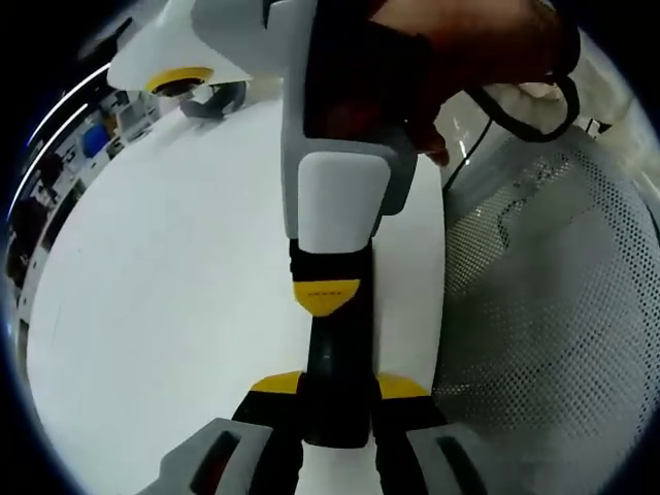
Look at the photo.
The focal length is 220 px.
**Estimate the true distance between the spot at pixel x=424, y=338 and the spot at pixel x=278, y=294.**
109 mm

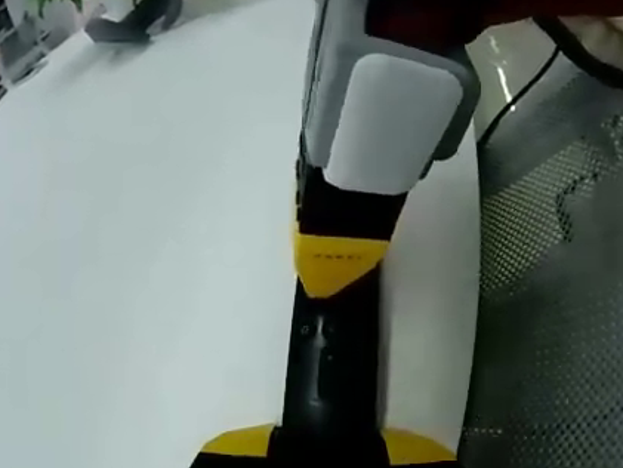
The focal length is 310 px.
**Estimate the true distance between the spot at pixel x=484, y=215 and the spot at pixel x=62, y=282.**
282 mm

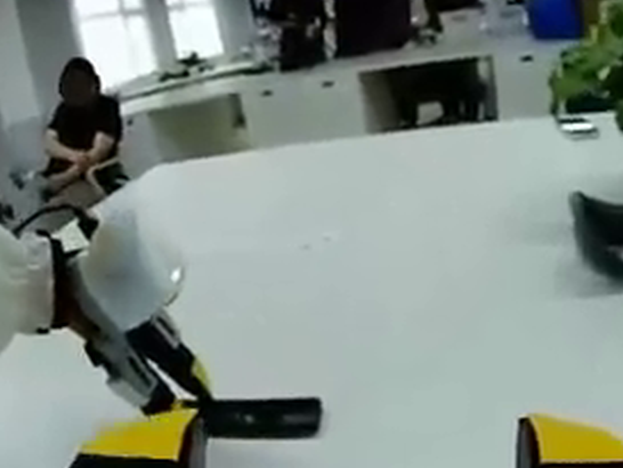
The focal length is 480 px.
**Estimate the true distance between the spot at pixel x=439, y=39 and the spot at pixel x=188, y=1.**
2802 mm

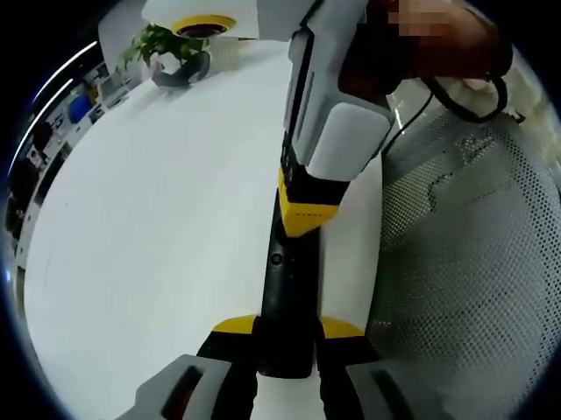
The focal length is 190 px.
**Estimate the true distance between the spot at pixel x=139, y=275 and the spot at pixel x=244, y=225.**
124 mm

